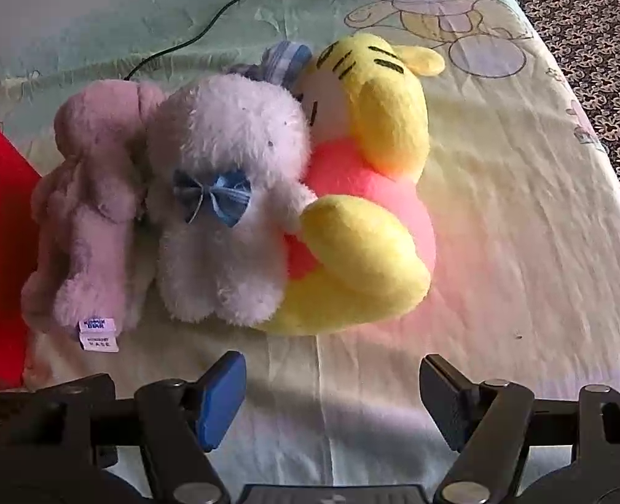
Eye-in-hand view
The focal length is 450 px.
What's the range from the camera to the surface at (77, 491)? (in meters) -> 0.053 meters
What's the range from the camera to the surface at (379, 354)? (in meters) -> 0.239 meters
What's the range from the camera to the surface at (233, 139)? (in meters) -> 0.188 meters
